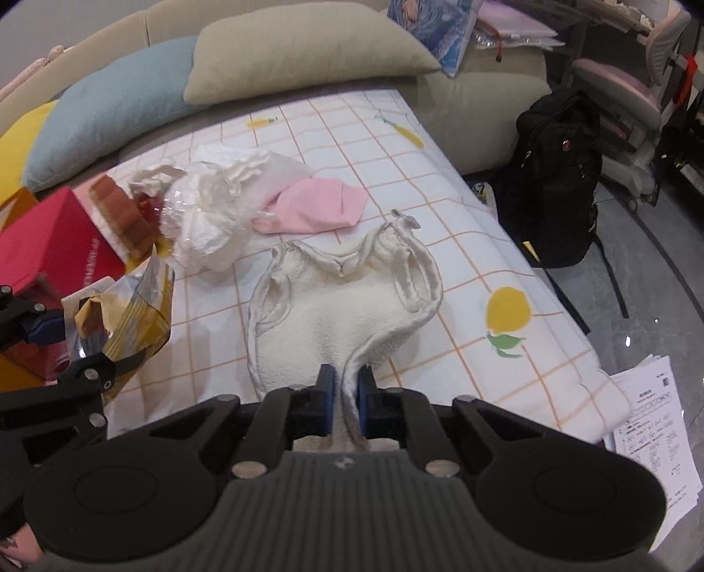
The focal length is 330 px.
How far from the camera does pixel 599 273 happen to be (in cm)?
74.2

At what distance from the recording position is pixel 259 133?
41.2cm

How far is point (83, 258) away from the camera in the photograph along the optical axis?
21.3 cm

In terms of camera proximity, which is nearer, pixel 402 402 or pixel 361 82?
pixel 402 402

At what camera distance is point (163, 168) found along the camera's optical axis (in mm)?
263

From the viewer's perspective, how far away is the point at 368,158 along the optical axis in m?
0.361

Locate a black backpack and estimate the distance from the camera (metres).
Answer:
(555, 194), 0.594 metres

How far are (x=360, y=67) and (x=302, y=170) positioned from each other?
0.285 meters

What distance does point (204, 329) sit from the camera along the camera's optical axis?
9.85 inches

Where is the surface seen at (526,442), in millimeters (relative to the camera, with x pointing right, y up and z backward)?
(39, -32, -60)

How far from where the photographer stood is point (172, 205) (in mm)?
257

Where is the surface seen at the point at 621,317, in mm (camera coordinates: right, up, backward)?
(735, -54, -665)

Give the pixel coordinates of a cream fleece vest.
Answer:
[335, 308]

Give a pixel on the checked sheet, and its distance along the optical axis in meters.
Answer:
[396, 145], 0.375 meters

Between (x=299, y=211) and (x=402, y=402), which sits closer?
(x=402, y=402)

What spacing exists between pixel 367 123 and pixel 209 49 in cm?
35.5

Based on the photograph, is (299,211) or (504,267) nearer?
(504,267)

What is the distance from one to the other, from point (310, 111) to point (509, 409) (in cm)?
46.0

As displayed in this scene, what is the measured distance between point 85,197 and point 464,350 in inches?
22.17

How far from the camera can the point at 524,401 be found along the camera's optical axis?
20.4 cm
